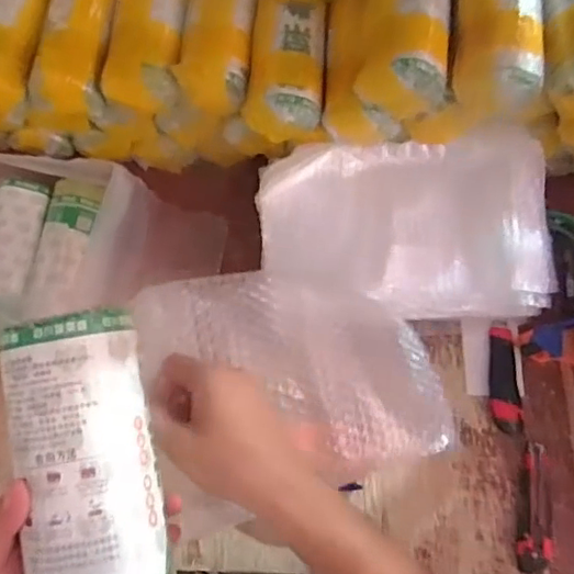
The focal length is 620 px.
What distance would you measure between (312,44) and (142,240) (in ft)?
1.17

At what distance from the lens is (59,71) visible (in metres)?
0.79

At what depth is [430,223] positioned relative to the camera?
800 mm

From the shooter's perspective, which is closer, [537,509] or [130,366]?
[130,366]

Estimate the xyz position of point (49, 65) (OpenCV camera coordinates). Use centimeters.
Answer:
(-31.1, -29.1, 78.4)

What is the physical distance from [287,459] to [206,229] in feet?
1.81

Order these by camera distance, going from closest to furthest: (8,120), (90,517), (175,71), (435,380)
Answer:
(90,517), (435,380), (175,71), (8,120)

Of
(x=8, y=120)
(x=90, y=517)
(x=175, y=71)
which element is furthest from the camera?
(x=8, y=120)

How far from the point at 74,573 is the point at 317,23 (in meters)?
0.69

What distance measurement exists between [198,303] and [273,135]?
348 mm

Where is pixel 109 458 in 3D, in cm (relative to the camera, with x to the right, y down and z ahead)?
(-10.6, 10.1, 37.1)

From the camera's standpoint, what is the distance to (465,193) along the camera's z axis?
0.79 meters

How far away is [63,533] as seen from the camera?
362 millimetres

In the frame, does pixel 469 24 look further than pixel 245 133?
No

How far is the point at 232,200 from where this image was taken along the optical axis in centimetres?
96.6

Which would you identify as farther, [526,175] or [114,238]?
[114,238]

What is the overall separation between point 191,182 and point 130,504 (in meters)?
0.67

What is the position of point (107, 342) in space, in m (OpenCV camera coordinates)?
(-0.113, 0.035, 0.386)

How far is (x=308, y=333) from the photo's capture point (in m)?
0.57

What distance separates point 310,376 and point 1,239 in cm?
54.3

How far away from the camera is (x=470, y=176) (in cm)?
78.9

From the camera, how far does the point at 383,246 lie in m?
0.80

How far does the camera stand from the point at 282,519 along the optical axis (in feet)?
1.35
